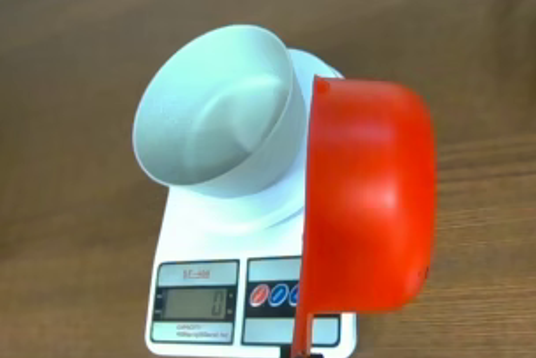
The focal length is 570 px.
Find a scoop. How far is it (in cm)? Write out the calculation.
Position in the image: (371, 161)
Opposite edges: (360, 312), (378, 82)
Size in the image = √((378 − 360)² + (312 − 82)²) = 231 px
Actual size ≈ 4.6 cm
Depth = focal length × actual size / size in the image = 570 × 4.6 / 231 = 11.4 cm
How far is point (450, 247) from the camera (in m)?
0.35
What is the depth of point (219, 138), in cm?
41.1
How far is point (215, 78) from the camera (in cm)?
41.5
